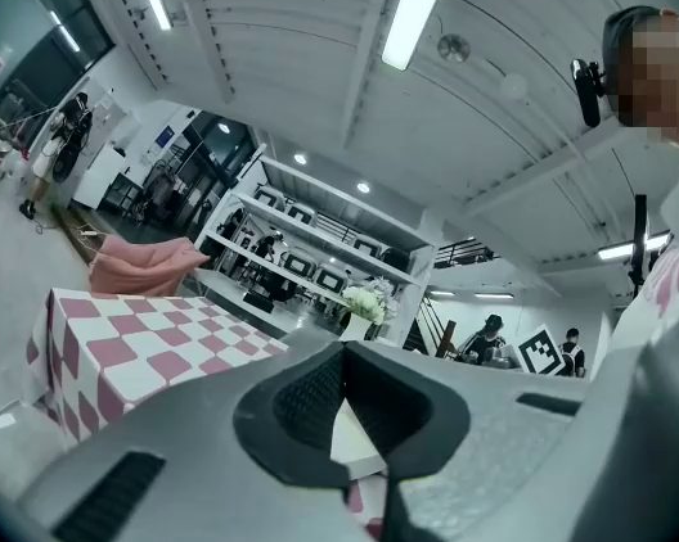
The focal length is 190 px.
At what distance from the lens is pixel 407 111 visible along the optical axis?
5.038ft

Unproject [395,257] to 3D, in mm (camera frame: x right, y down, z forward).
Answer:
(575, -133, 1949)

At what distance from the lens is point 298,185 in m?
1.889

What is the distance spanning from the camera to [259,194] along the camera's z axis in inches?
69.43

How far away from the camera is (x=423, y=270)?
1870 mm

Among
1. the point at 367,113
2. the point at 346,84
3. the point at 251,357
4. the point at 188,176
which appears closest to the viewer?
the point at 251,357

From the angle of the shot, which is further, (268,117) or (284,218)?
(268,117)

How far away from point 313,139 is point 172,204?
4.374m

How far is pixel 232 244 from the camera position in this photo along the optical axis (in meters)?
1.499

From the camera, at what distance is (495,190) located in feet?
6.072

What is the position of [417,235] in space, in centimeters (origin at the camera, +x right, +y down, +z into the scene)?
(76.8, -33.9, 181.3)

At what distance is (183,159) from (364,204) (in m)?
5.423

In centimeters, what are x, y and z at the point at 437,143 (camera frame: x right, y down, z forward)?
(111.1, -140.5, 174.9)

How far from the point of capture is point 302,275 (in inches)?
70.99

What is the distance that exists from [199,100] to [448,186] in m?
4.201

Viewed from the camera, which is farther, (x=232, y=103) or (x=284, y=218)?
(x=232, y=103)

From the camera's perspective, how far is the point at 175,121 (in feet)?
9.151

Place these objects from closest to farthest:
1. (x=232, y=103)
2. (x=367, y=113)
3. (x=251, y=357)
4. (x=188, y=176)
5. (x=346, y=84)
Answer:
(x=251, y=357), (x=346, y=84), (x=367, y=113), (x=232, y=103), (x=188, y=176)

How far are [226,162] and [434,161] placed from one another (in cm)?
680.3

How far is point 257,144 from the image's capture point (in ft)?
20.824

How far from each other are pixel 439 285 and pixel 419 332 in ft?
6.922

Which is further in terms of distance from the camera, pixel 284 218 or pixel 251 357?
pixel 284 218

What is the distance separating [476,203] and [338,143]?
6.650 ft
